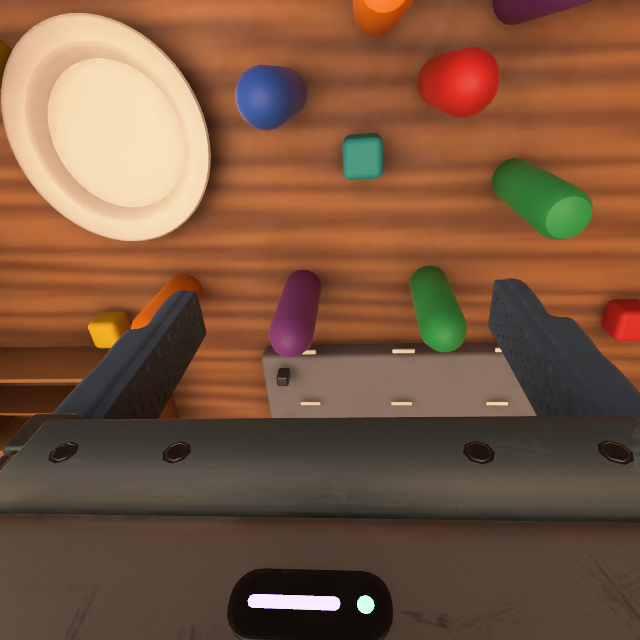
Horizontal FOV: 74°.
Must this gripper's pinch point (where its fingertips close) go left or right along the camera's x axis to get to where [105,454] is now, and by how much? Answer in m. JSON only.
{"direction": "left", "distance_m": 0.046}

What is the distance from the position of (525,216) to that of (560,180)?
24 millimetres

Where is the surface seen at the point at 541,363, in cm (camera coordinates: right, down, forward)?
(6.0, 1.2, 11.4)

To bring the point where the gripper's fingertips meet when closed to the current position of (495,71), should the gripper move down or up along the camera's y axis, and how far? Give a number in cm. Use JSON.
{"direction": "up", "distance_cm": 10.8}

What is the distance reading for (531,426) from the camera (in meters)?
0.07

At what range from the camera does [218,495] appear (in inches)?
2.54

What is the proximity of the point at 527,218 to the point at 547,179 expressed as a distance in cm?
2.3

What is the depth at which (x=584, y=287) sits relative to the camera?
1.076 ft

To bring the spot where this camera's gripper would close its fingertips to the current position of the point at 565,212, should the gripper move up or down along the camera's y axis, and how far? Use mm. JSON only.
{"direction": "up", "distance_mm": 49}

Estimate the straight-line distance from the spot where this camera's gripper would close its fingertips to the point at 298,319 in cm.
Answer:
11.2

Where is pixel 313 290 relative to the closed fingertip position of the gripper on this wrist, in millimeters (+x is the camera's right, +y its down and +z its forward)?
(-13, -17, 153)

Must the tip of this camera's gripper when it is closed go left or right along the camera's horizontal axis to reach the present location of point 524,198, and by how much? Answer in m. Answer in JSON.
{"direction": "right", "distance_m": 0.106}

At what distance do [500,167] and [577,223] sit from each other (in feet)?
0.29

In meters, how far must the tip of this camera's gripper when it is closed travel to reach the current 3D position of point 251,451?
0.10

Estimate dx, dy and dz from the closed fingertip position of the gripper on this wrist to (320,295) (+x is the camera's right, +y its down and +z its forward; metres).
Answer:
(-0.008, -0.015, 0.175)

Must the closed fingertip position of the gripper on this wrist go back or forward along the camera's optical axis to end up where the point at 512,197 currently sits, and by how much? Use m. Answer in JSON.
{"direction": "forward", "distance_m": 0.090}

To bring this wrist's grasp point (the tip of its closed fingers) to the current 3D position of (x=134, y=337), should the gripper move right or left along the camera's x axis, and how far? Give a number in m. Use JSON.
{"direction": "left", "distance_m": 0.067}

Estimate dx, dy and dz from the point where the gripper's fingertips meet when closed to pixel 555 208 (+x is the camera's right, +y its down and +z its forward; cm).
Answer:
(10.9, -5.1, 4.8)

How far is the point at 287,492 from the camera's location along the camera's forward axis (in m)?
0.06

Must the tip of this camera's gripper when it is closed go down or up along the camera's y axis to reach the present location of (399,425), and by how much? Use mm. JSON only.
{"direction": "down", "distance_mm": 23}
